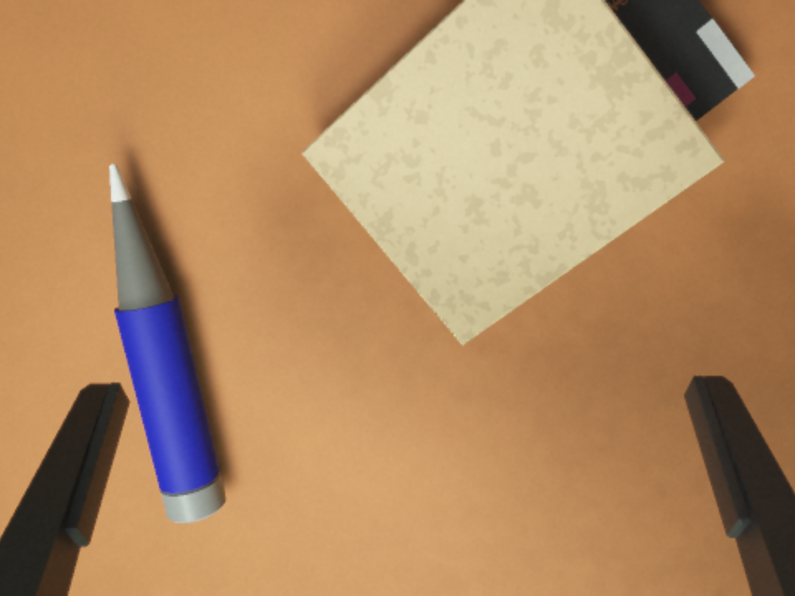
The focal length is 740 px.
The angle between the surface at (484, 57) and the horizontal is 9°.
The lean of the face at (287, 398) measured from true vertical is 90°.
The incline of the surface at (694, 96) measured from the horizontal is 0°.
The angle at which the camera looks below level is 74°.
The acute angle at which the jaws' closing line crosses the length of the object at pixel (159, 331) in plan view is 81°.
